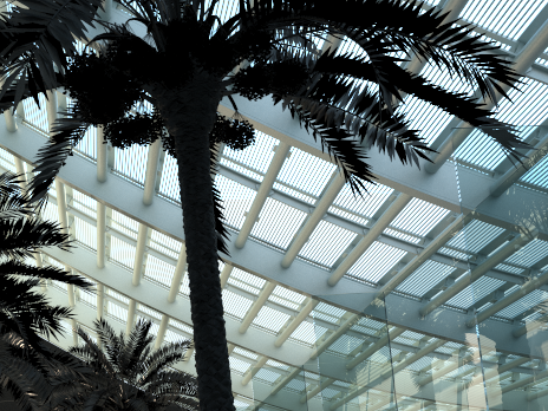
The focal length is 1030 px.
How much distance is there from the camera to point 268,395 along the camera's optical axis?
9547mm

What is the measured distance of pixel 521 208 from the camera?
4.25 m

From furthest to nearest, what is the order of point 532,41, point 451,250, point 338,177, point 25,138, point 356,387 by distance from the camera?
point 25,138, point 338,177, point 532,41, point 356,387, point 451,250

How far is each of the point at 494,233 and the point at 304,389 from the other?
224 inches

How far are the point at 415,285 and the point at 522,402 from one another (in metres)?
2.42

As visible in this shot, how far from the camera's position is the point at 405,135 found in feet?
31.2

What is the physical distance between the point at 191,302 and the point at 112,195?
41.1ft

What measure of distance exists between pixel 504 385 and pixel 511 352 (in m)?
0.14

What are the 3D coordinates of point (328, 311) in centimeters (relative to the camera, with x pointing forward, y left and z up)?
(694, -37, -72)

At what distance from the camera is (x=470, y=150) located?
429cm

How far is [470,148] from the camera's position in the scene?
4295 millimetres

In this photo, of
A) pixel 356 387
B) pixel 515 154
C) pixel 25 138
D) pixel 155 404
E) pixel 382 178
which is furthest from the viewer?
pixel 155 404

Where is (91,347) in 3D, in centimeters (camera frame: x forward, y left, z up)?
(2584, 463, -360)

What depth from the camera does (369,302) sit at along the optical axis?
701 cm

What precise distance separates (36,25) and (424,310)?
2.80m

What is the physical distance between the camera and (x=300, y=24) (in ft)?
26.8

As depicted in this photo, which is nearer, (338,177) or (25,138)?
(338,177)

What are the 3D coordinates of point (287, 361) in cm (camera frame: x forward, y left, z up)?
(2540, -34, -389)

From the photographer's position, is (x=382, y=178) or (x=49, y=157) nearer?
(x=49, y=157)

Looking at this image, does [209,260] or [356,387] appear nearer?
[356,387]

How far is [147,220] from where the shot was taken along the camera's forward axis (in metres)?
19.6

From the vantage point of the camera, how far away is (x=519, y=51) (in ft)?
37.7

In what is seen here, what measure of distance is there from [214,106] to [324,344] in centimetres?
208
